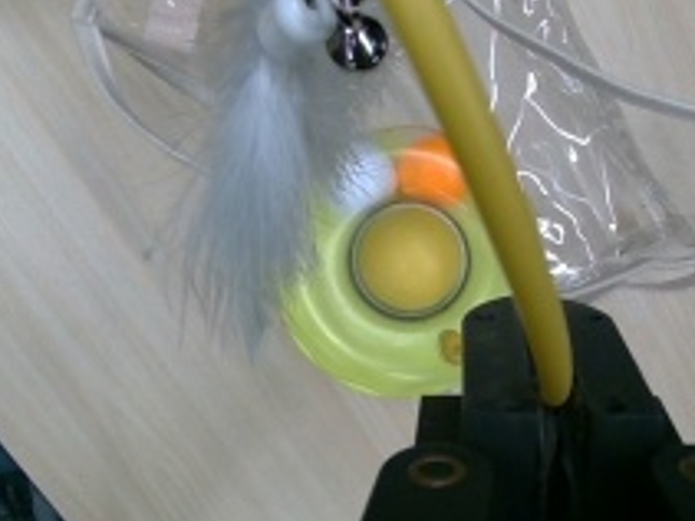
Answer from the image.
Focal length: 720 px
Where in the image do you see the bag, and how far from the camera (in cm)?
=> [597, 117], 48.1 centimetres
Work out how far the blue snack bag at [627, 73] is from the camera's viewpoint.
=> I'd need a view that shows the blue snack bag, and this one doesn't.
